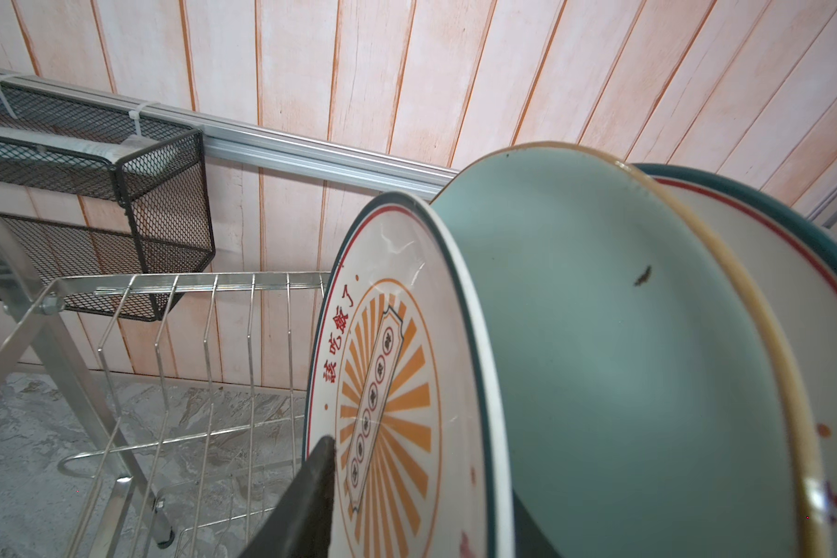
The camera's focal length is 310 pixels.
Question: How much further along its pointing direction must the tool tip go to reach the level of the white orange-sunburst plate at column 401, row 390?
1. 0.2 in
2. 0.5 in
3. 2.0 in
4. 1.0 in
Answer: 4

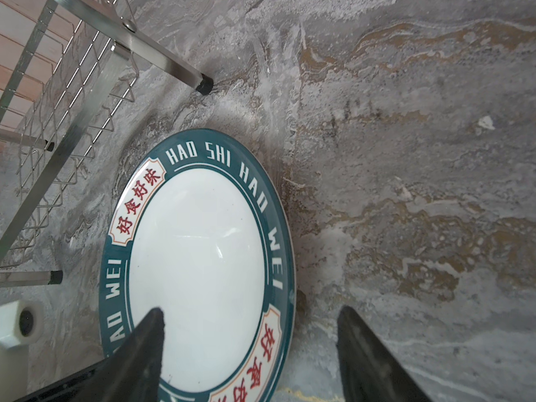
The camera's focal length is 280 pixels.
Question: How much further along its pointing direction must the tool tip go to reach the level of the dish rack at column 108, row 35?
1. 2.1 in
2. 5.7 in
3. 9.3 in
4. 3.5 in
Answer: 2

